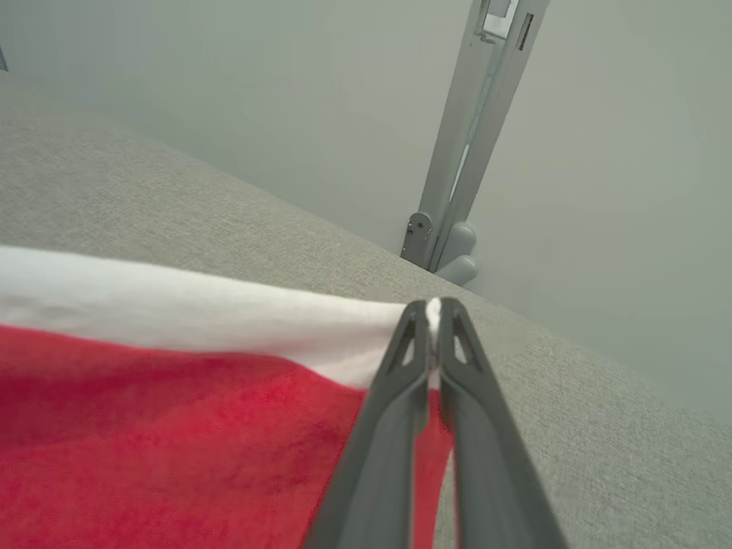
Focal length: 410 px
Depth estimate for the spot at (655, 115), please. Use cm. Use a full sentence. Looking through the camera, the spot at (655, 115) is about 38.5 centimeters away.
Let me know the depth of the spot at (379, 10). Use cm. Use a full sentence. The photo places the spot at (379, 10) at a depth of 46.4 centimeters.
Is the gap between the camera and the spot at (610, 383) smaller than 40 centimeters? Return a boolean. True
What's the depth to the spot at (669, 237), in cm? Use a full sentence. The camera sees the spot at (669, 237) at a depth of 43.5 centimeters.
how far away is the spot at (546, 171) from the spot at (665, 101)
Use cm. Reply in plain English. Straight-line distance, the spot at (665, 101) to the spot at (546, 171): 13.6 centimeters.
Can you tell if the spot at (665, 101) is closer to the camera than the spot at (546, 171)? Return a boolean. True
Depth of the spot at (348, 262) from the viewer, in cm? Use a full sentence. The spot at (348, 262) appears at a camera distance of 30.5 centimeters.
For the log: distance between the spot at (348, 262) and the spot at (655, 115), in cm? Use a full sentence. Taking depth into account, the spot at (348, 262) and the spot at (655, 115) are 35.4 centimeters apart.
